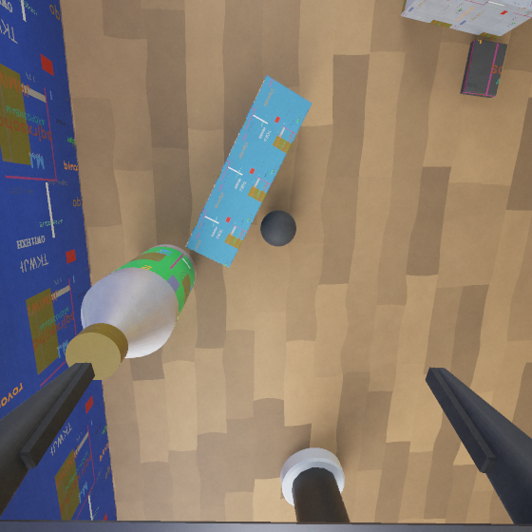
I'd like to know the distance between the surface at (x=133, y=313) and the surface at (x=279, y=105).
~22.1 cm

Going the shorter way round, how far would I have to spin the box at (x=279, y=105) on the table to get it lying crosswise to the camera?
~62°

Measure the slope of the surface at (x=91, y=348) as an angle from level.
~0°

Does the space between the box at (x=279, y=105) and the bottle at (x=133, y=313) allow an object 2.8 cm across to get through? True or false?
false

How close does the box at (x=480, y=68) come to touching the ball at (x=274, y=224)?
~23.3 cm

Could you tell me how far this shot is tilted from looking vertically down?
~14°

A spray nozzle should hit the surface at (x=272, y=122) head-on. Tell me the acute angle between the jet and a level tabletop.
~90°

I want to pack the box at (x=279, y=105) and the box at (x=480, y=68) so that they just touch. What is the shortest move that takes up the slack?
~18.1 cm

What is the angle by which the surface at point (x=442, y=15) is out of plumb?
~0°

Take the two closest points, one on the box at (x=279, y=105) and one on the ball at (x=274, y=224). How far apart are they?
~1.2 cm

